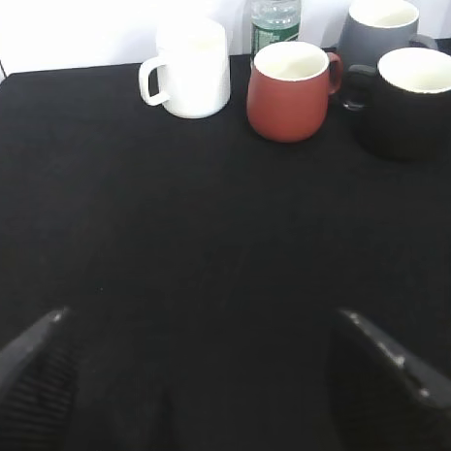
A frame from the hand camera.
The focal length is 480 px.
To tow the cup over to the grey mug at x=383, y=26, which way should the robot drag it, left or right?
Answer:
Right.
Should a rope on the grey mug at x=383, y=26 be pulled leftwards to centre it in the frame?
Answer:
Yes.
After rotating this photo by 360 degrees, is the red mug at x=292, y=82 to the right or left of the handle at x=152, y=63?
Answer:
Right.
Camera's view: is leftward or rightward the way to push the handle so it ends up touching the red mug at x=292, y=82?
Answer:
Rightward.
